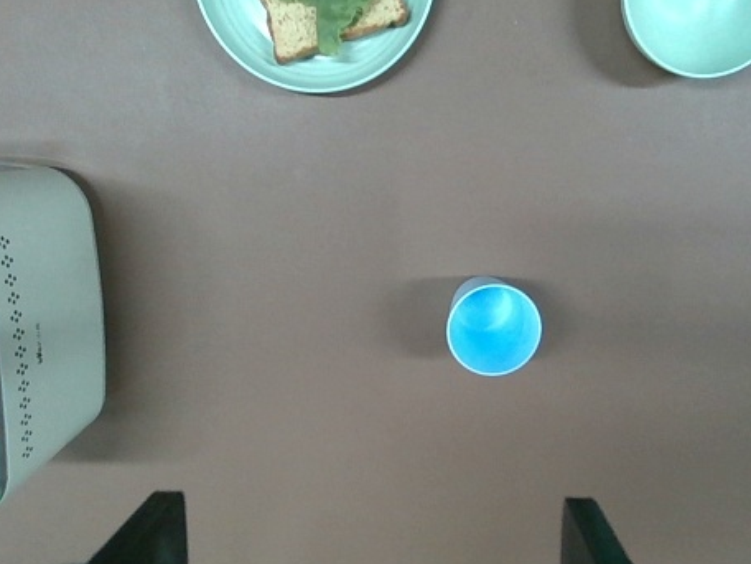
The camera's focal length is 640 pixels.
1. aim check on the blue cup near (493,324), tolerance 3.8 cm
Answer yes or no.
No.
2. How deep is the blue cup near (493,324) relative to the fingertips, in the gripper's pointing direction? Measure in cm.
42.2 cm.
